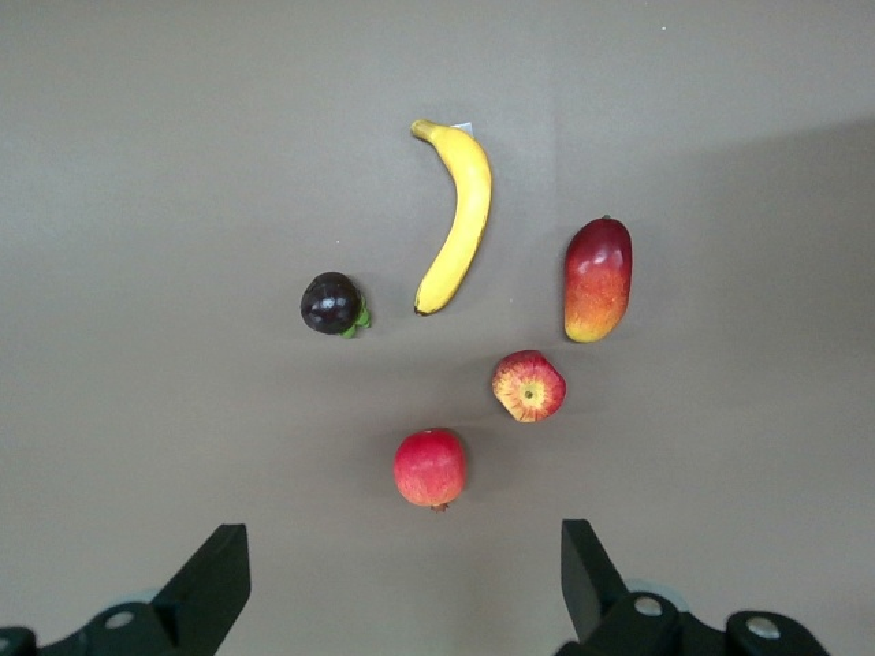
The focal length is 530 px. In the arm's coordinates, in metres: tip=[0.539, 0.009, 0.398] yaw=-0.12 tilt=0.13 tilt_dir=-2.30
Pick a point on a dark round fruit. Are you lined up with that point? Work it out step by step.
Dark round fruit: pixel (332, 299)
Spot straight below the gripper: (460, 319)
Offset right in the image ~ -0.120 m
Offset up in the image ~ 0.028 m
Image right, in the arm's axes = (cos(yaw), sin(yaw)) = (cos(-0.12), sin(-0.12)) = (0.993, -0.120)
Image up, in the arm's axes = (-sin(yaw), cos(yaw)) = (0.120, 0.993)
Move = offset right * image right + offset up * image up = -0.120 * (0.993, -0.120) + 0.028 * (0.120, 0.993) = (-0.116, 0.042) m
Target = tip + move = (0.539, 0.009) + (-0.116, 0.042) = (0.423, 0.051) m
Length of the move = sqrt((-0.116)**2 + 0.042**2) = 0.123 m
Lined up (within 0.02 m)? 0.123 >= 0.02, so no
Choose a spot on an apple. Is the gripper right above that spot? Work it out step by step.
Apple: pixel (527, 383)
Spot straight below the gripper: (460, 319)
Offset right in the image ~ 0.066 m
Offset up in the image ~ -0.053 m
Image right, in the arm's axes = (cos(yaw), sin(yaw)) = (cos(-0.12), sin(-0.12)) = (0.993, -0.120)
Image up, in the arm's axes = (-sin(yaw), cos(yaw)) = (0.120, 0.993)
Move = offset right * image right + offset up * image up = 0.066 * (0.993, -0.120) + (-0.053) * (0.120, 0.993) = (0.059, -0.061) m
Target = tip + move = (0.539, 0.009) + (0.059, -0.061) = (0.598, -0.052) m
Length of the move = sqrt(0.059**2 + (-0.061)**2) = 0.085 m
Lined up (within 0.02 m)? 0.085 >= 0.02, so no
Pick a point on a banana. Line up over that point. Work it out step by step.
Banana: pixel (462, 156)
Spot straight below the gripper: (460, 319)
Offset right in the image ~ 0.006 m
Offset up in the image ~ 0.161 m
Image right, in the arm's axes = (cos(yaw), sin(yaw)) = (cos(-0.12), sin(-0.12)) = (0.993, -0.120)
Image up, in the arm's axes = (-sin(yaw), cos(yaw)) = (0.120, 0.993)
Move = offset right * image right + offset up * image up = 0.006 * (0.993, -0.120) + 0.161 * (0.120, 0.993) = (0.025, 0.159) m
Target = tip + move = (0.539, 0.009) + (0.025, 0.159) = (0.564, 0.168) m
Length of the move = sqrt(0.025**2 + 0.159**2) = 0.161 m
Lined up already (within 0.02 m)? 0.161 >= 0.02, so no
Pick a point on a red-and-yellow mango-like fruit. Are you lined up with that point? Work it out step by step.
Red-and-yellow mango-like fruit: pixel (599, 249)
Spot straight below the gripper: (460, 319)
Offset right in the image ~ 0.130 m
Offset up in the image ~ 0.073 m
Image right, in the arm's axes = (cos(yaw), sin(yaw)) = (cos(-0.12), sin(-0.12)) = (0.993, -0.120)
Image up, in the arm's axes = (-sin(yaw), cos(yaw)) = (0.120, 0.993)
Move = offset right * image right + offset up * image up = 0.130 * (0.993, -0.120) + 0.073 * (0.120, 0.993) = (0.138, 0.057) m
Target = tip + move = (0.539, 0.009) + (0.138, 0.057) = (0.677, 0.066) m
Length of the move = sqrt(0.138**2 + 0.057**2) = 0.149 m
Lined up (within 0.02 m)? 0.149 >= 0.02, so no
